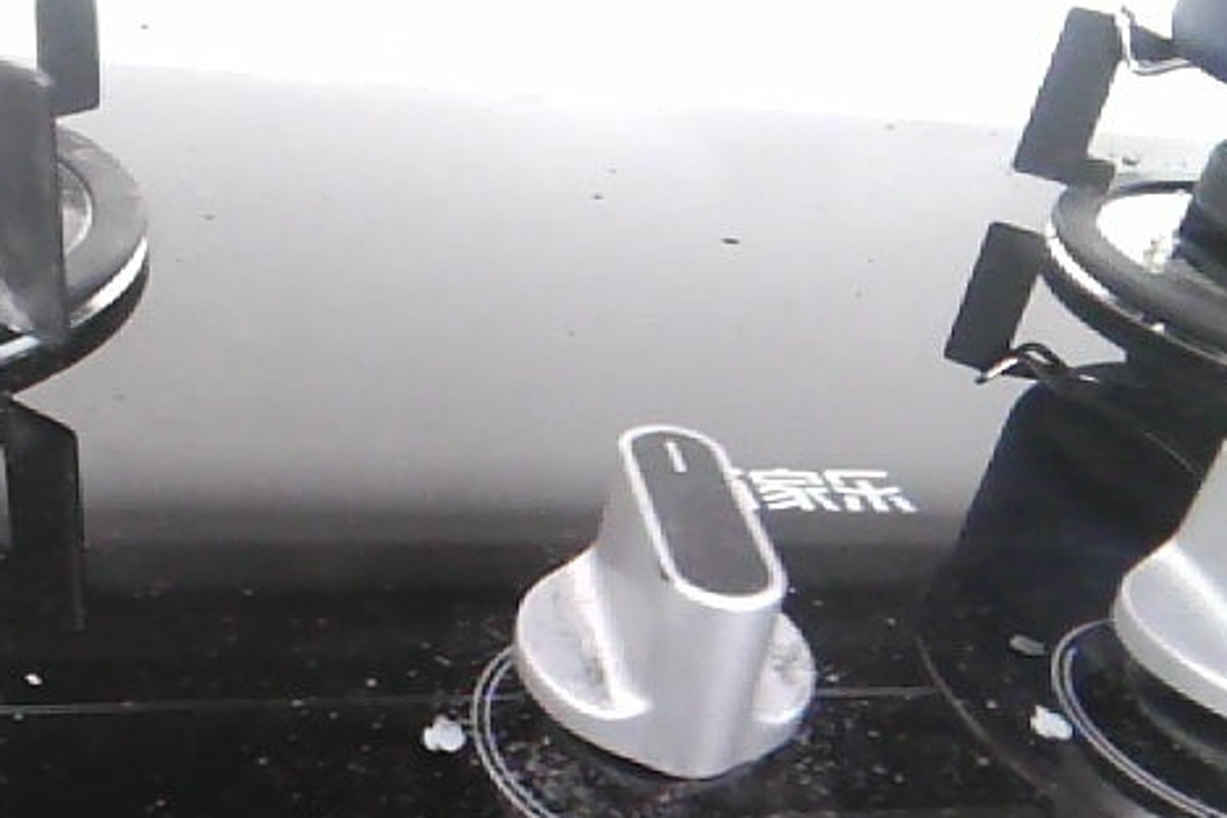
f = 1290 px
1. Quick check: the silver knob @ (662, 646) wider than 2 cm?
1. Yes 2. No
1
2. The silver knob @ (662, 646) is how far from the camera?
1. 68.0 cm 2. 8.2 cm 3. 16.6 cm 4. 33.6 cm
3
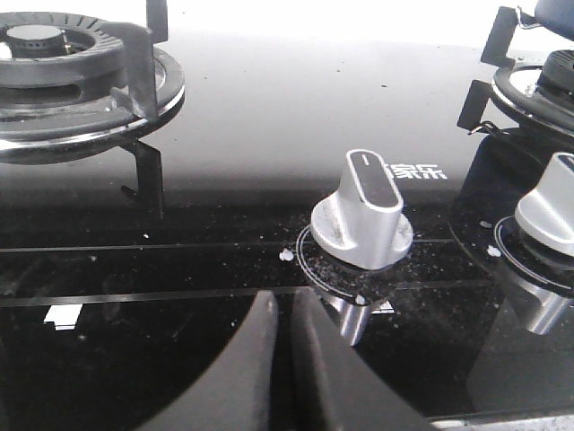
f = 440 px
3. The silver knob @ (360, 224) is how far from the camera?
1. 16.7 cm 2. 26.5 cm
1
